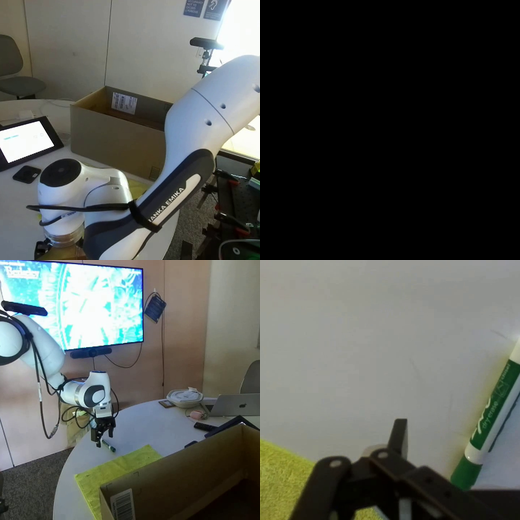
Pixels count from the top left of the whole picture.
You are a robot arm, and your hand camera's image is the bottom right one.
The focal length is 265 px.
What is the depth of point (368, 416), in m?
0.194
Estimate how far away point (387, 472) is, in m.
0.103
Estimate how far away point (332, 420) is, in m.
0.196
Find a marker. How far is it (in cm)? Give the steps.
Position in the image: (497, 404)
Endpoints: (484, 407), (507, 418)
Apparent size = √((507 - 484)² + (418 - 407)²) = 25 px
True size ≈ 1.7 cm
Depth = focal length × true size / apparent size = 265 × 1.7 / 25 = 18.0 cm
